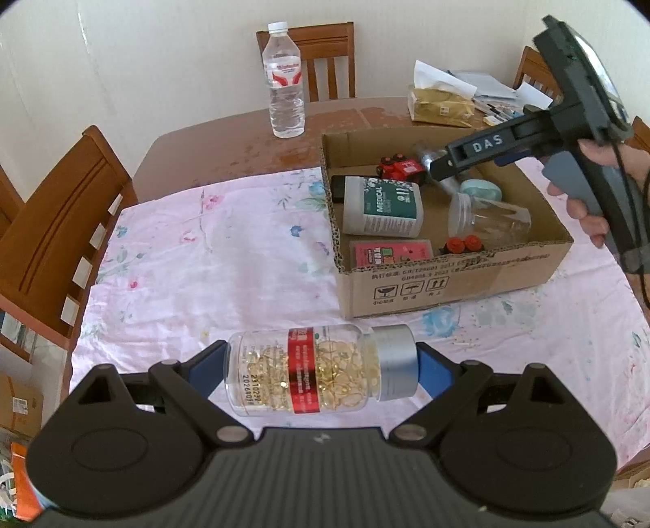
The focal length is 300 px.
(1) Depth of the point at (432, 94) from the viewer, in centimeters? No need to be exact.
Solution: 50 cm
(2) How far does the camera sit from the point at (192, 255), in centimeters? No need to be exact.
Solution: 35 cm
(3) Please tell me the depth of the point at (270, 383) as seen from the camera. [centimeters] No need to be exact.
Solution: 12 cm
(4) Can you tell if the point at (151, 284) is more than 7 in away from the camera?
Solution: yes
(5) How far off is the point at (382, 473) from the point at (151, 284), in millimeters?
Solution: 356 mm
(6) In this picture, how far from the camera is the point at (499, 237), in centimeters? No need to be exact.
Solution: 28 cm
